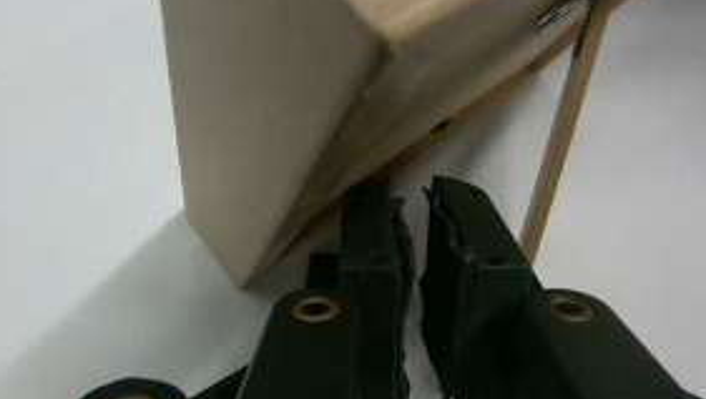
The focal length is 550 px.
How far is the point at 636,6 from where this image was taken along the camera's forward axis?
20.1 centimetres

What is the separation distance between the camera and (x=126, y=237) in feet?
0.491

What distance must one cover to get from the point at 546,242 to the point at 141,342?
0.108m

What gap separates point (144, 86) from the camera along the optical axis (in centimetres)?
17.9

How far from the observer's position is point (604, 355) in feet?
0.198

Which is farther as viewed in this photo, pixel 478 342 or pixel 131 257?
pixel 131 257

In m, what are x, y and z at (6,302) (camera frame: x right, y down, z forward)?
(-0.089, 0.026, 0.140)

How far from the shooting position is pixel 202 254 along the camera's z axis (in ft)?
0.481

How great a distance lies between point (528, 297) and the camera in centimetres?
7.4

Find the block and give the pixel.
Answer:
(330,28)

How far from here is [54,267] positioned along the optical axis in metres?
0.145

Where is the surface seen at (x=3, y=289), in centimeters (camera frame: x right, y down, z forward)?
(-9.1, 2.3, 14.1)

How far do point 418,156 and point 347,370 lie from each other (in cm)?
10.7

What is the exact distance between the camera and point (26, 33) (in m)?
0.194

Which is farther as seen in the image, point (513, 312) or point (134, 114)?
point (134, 114)

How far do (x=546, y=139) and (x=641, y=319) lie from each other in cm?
6.0

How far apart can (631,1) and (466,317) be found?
17.9cm

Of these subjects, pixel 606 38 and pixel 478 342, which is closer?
pixel 478 342
